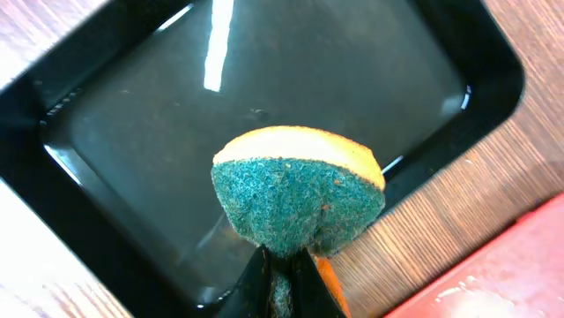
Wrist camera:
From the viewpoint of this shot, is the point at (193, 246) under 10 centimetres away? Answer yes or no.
no
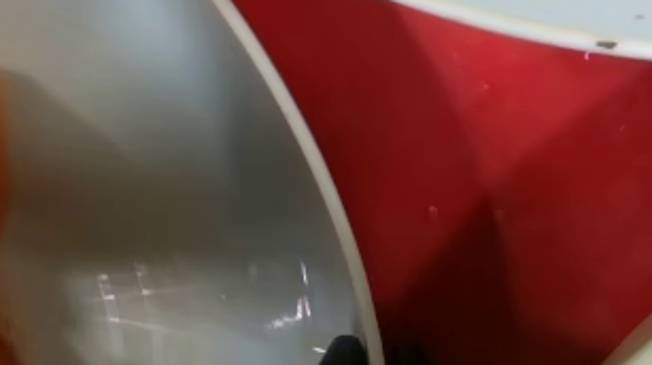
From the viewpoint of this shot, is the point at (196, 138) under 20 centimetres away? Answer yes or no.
yes
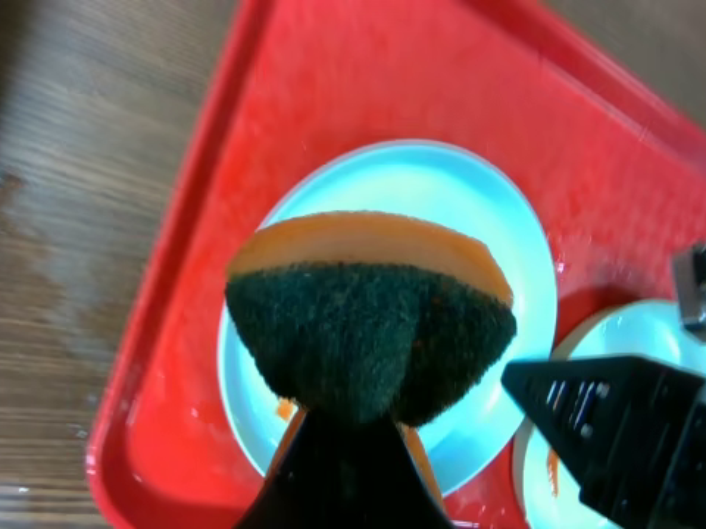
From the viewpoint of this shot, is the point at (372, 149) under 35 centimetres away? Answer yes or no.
yes
